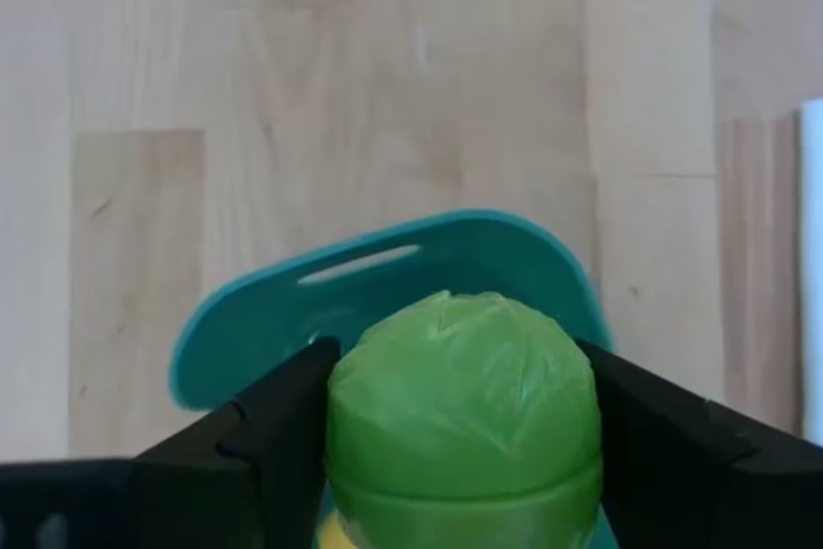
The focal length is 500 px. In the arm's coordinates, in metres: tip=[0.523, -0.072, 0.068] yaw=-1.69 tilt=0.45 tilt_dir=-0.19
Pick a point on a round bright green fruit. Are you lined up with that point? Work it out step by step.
Round bright green fruit: pixel (459, 398)
Going straight down, the gripper lands at: (459, 365)
Gap right in the picture ~ -0.004 m
Gap up in the picture ~ -0.002 m
Picture right, in the arm's axes = (cos(yaw), sin(yaw)) = (cos(-1.69), sin(-1.69)) = (-0.119, -0.993)
Picture up, in the arm's axes = (-sin(yaw), cos(yaw)) = (0.993, -0.119)
Move = gap right * picture right + gap up * picture up = -0.004 * (-0.119, -0.993) + (-0.002) * (0.993, -0.119) = (-0.002, 0.004) m
Target = tip + move = (0.523, -0.072) + (-0.002, 0.004) = (0.521, -0.068) m
Distance to move = sqrt((-0.002)**2 + 0.004**2) = 0.004 m
Lined up (within 0.02 m)? 0.004 < 0.02, so yes
